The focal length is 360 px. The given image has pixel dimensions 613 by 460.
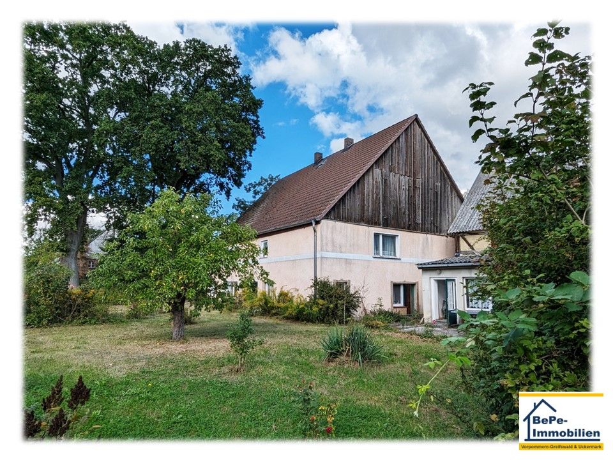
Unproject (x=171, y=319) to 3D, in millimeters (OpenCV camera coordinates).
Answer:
(-5987, 3949, 15930)

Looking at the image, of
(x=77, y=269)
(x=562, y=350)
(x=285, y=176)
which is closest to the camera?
(x=562, y=350)

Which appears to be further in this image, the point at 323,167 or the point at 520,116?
the point at 323,167

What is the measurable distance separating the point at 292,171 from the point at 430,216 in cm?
1153

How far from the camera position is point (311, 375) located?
6.68 metres

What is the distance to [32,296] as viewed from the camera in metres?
13.8

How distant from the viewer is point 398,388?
5.98 metres

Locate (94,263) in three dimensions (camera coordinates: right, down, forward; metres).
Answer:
(-26.99, 4.27, 45.81)

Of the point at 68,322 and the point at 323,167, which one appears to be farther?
the point at 323,167

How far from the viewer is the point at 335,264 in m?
16.8

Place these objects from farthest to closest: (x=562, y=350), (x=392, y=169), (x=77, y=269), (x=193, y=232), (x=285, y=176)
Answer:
1. (x=285, y=176)
2. (x=77, y=269)
3. (x=392, y=169)
4. (x=193, y=232)
5. (x=562, y=350)

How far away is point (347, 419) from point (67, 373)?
5.56 m

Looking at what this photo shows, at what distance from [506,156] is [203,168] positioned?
71.0 feet

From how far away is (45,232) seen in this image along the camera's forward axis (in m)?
20.9

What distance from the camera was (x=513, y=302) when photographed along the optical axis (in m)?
1.99

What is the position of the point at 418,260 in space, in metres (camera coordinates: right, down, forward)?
(6.19, 1.68, 19.84)

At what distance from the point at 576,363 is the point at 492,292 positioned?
2.02ft

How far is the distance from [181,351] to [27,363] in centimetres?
310

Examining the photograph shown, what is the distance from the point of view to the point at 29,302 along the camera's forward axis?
13.9m

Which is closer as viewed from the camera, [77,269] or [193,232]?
[193,232]

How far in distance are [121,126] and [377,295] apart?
57.4 ft

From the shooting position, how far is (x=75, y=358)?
816cm

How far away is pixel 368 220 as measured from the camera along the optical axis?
59.5 feet
